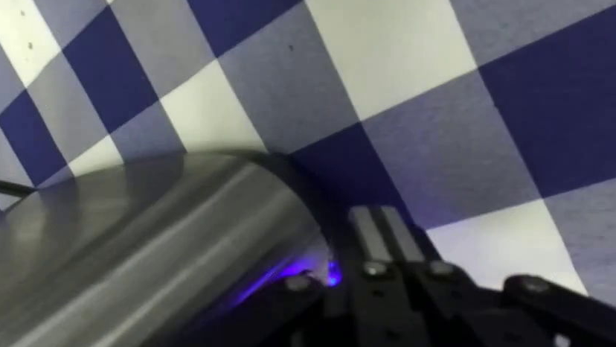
the spot at (x=587, y=59) camera depth (cm) = 15
more remote of the spot at (x=512, y=115) and the spot at (x=154, y=148) = spot at (x=154, y=148)
distance camera to the spot at (x=85, y=120) (cm) = 26
the spot at (x=360, y=214) distance to camera (cm) = 16
